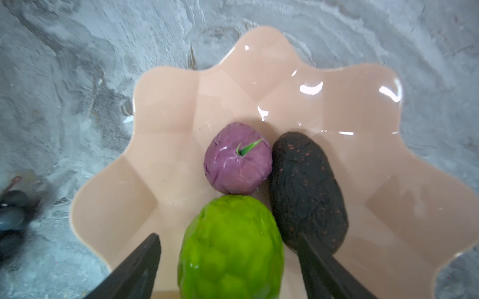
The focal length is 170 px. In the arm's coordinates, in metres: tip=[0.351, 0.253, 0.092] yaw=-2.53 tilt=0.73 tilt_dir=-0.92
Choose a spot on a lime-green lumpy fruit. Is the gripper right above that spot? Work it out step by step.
Lime-green lumpy fruit: pixel (232, 254)
Where the gripper would land: (226, 241)
Error right in the picture ≈ 0.004 m
Error up in the picture ≈ -0.004 m
Picture right, in the arm's axes = (cos(yaw), sin(yaw)) = (cos(-2.53), sin(-2.53)) = (-0.819, -0.574)
Picture up, in the arm's axes = (-sin(yaw), cos(yaw)) = (0.574, -0.819)
Move = error right × picture right + error up × picture up = 0.004 × (-0.819, -0.574) + (-0.004) × (0.574, -0.819) = (-0.006, 0.001) m
Goal = tip + move = (0.351, 0.253) + (-0.006, 0.001) = (0.345, 0.254) m
Length of the move = √((-0.006)² + 0.001²) = 0.006 m
Lined up (within 0.02 m)? 0.006 < 0.02, so yes
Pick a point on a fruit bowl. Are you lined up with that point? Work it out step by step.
Fruit bowl: pixel (413, 211)
Where the gripper would land: (226, 241)
Error right in the picture ≈ 0.133 m
Error up in the picture ≈ 0.013 m
Picture right, in the arm's axes = (cos(yaw), sin(yaw)) = (cos(-2.53), sin(-2.53)) = (-0.819, -0.574)
Picture up, in the arm's axes = (-sin(yaw), cos(yaw)) = (0.574, -0.819)
Move = error right × picture right + error up × picture up = 0.133 × (-0.819, -0.574) + 0.013 × (0.574, -0.819) = (-0.101, -0.087) m
Goal = tip + move = (0.351, 0.253) + (-0.101, -0.087) = (0.250, 0.166) m
Length of the move = √((-0.101)² + (-0.087)²) = 0.133 m
Lined up (within 0.02 m)? 0.133 ≥ 0.02, so no
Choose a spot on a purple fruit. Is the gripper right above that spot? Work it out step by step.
Purple fruit: pixel (238, 160)
Where the gripper would land: (226, 241)
Error right in the picture ≈ 0.008 m
Error up in the picture ≈ 0.046 m
Picture right, in the arm's axes = (cos(yaw), sin(yaw)) = (cos(-2.53), sin(-2.53)) = (-0.819, -0.574)
Picture up, in the arm's axes = (-sin(yaw), cos(yaw)) = (0.574, -0.819)
Move = error right × picture right + error up × picture up = 0.008 × (-0.819, -0.574) + 0.046 × (0.574, -0.819) = (0.020, -0.042) m
Goal = tip + move = (0.351, 0.253) + (0.020, -0.042) = (0.371, 0.211) m
Length of the move = √(0.020² + (-0.042)²) = 0.047 m
Lined up (within 0.02 m)? 0.047 ≥ 0.02, so no
